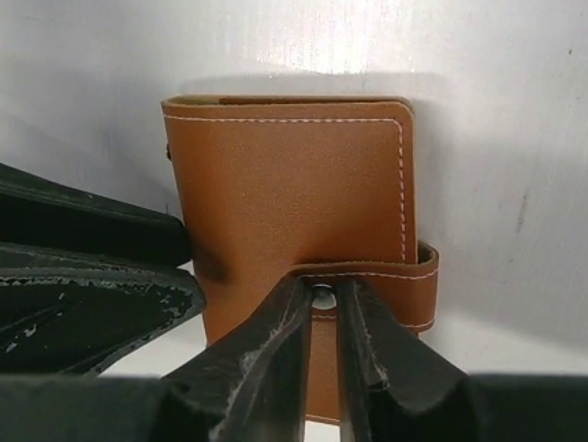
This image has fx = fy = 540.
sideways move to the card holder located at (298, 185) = left 0.8 centimeters
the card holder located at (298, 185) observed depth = 15.1 centimeters
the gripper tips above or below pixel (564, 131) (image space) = below
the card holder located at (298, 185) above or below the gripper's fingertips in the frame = above
